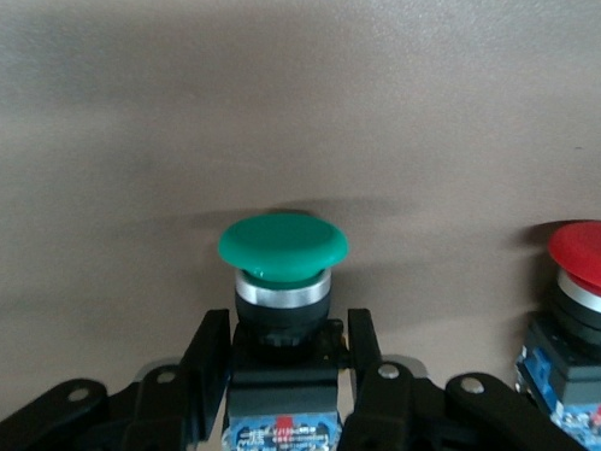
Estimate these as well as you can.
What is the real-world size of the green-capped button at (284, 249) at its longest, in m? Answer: 0.038 meters
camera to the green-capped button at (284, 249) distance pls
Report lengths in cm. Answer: 13.2 centimeters
